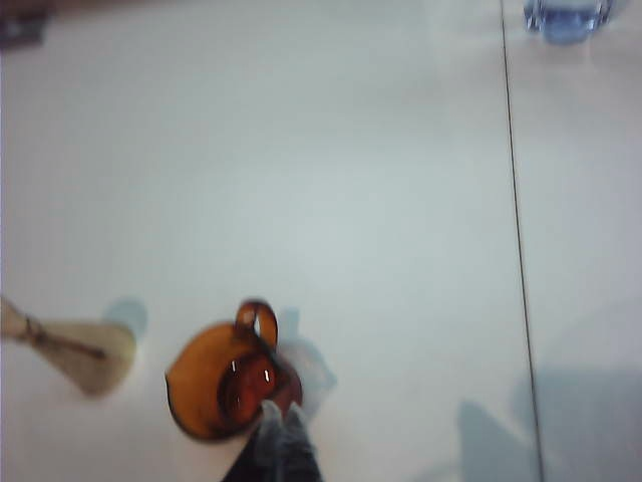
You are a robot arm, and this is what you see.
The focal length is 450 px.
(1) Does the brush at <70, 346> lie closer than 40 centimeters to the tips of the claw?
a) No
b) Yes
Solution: b
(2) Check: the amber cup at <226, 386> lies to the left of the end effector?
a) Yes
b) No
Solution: a
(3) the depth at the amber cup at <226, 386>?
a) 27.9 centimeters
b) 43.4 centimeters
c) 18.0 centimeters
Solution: a
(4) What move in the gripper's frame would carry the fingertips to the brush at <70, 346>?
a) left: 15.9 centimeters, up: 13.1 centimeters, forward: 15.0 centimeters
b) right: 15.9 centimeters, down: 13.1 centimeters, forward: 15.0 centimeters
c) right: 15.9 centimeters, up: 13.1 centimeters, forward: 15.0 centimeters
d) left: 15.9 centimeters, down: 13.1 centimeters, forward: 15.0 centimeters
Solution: d
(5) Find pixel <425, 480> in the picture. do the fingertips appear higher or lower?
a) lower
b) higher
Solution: b
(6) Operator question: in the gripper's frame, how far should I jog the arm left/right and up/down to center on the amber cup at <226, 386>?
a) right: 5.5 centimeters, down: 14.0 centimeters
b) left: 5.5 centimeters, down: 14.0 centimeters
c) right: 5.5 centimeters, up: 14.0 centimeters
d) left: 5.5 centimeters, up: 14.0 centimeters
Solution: b
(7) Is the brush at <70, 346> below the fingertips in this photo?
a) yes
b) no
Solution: b
